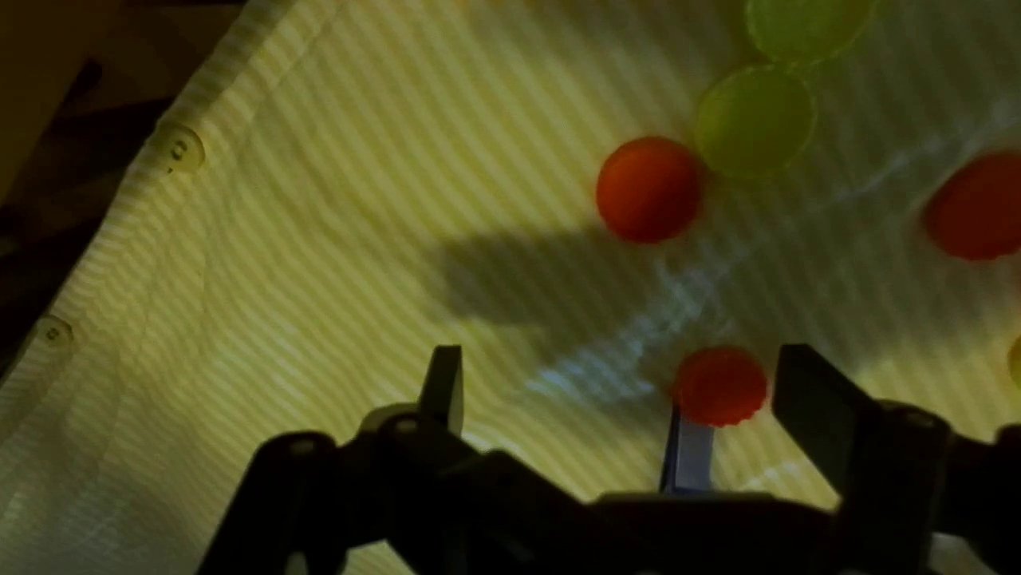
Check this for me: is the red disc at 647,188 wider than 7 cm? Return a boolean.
false
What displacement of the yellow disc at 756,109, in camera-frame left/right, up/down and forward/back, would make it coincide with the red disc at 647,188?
left by 3 cm, then down by 2 cm, then forward by 2 cm
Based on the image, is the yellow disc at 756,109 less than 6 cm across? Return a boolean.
true
